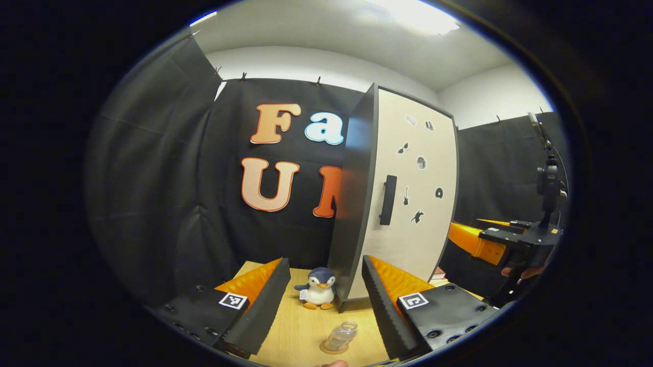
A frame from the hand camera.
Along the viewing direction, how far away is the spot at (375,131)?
44.2 cm
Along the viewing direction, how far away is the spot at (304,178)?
83.5 cm
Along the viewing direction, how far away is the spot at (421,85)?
152.7 cm
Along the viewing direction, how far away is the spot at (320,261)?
84.3 cm
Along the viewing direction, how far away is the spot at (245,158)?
78.1 cm
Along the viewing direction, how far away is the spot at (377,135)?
44.1 cm
